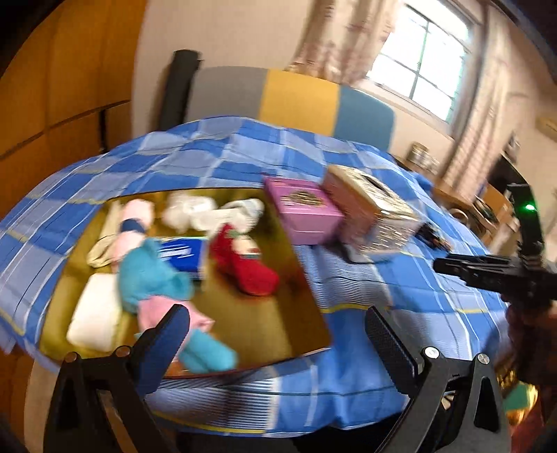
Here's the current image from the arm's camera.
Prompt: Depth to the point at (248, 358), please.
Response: From where the picture was taken, the point at (248, 358) is about 7.5 inches away.

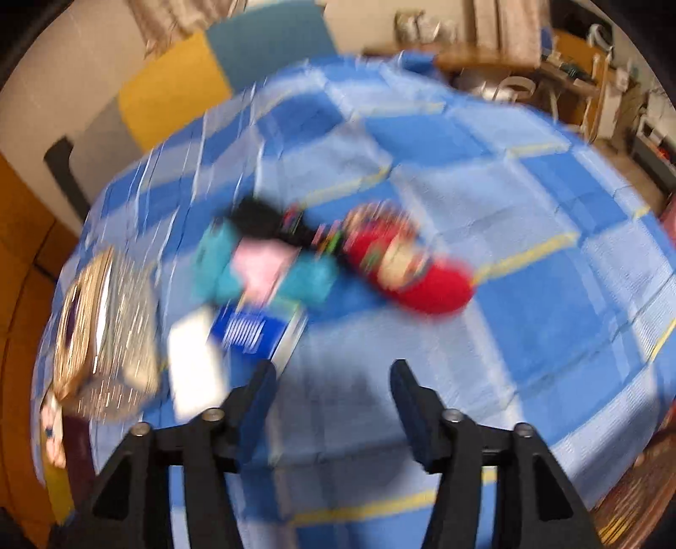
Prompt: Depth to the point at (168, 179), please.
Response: From where the picture was taken, the point at (168, 179) is about 19.2 inches away.

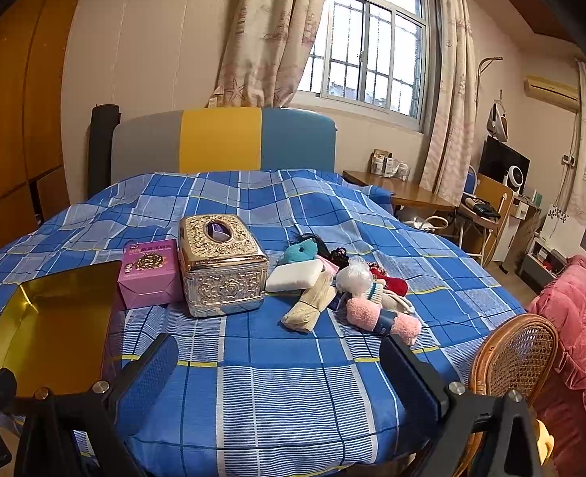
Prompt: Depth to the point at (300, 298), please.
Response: From where the picture was taken, the point at (300, 298) is about 15.2 inches away.

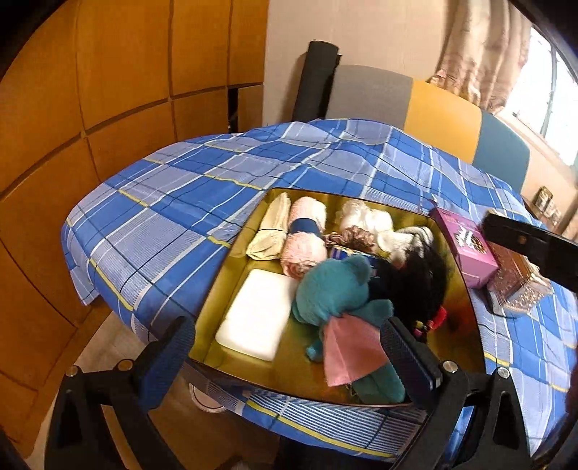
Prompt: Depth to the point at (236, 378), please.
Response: From where the picture was taken, the point at (236, 378) is about 5.5 inches away.

